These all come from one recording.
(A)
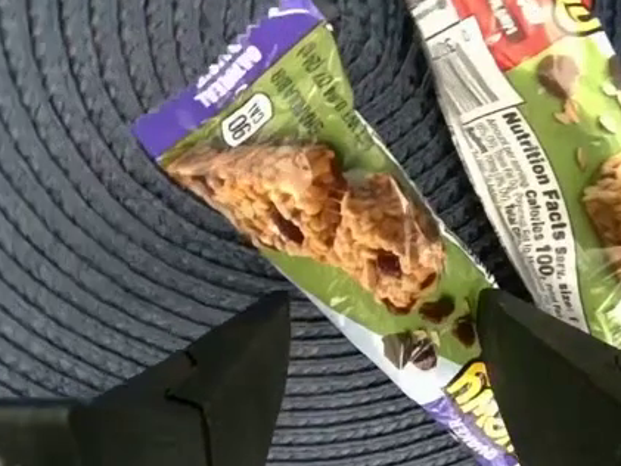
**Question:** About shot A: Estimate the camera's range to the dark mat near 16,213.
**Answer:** 10.4 centimeters

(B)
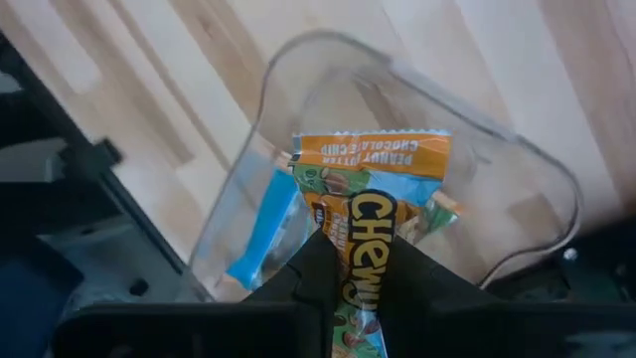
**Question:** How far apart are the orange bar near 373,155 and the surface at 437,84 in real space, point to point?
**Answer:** 19.2 centimeters

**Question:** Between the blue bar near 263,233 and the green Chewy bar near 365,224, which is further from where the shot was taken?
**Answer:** the blue bar

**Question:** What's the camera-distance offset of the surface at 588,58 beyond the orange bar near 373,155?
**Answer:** 14.4 centimeters

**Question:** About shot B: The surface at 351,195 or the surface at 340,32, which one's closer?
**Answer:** the surface at 351,195

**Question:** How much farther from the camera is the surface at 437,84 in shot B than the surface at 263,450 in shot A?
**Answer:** 16.0 centimeters

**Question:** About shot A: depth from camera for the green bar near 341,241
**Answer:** 9.6 centimeters

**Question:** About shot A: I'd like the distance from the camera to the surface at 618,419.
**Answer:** 5.8 centimeters

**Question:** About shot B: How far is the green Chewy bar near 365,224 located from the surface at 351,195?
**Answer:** 0.8 centimeters

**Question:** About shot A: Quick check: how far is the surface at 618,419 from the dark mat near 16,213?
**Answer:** 11.4 centimeters

